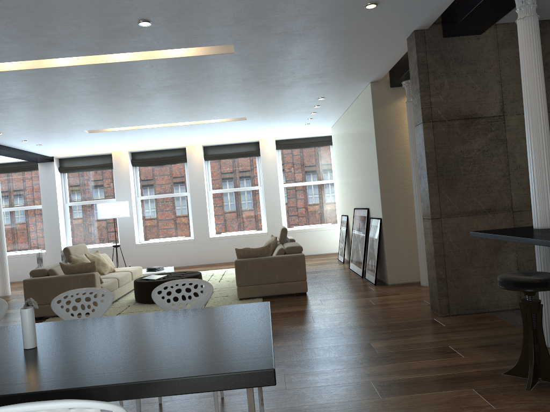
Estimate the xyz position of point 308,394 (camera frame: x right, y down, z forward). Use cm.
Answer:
(23, 128, 324)

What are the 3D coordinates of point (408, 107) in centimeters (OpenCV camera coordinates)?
(188, -139, 670)

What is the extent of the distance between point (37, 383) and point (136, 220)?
10691 millimetres

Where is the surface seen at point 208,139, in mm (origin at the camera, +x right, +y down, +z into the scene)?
(-1563, -1551, 11136)

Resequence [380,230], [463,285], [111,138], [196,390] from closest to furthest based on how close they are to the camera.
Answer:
[196,390]
[463,285]
[380,230]
[111,138]

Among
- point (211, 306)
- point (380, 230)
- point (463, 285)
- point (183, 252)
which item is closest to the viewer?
point (463, 285)

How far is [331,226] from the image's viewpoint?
39.3ft

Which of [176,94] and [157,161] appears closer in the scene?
[176,94]

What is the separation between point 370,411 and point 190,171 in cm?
964

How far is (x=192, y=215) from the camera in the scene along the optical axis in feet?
39.1

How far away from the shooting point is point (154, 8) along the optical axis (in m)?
3.89

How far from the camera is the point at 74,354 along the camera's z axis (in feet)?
6.76

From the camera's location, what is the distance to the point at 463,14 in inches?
175

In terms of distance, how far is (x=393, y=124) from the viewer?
700cm

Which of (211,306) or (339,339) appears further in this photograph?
(211,306)

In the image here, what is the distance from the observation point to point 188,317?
8.49 ft

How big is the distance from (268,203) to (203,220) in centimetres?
168

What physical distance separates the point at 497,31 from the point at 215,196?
27.5 feet

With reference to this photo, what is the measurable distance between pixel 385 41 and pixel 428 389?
366 cm

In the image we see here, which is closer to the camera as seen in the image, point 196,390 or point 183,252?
point 196,390

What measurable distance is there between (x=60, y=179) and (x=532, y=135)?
11.2m

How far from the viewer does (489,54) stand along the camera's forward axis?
497 cm

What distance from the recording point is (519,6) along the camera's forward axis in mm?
3772
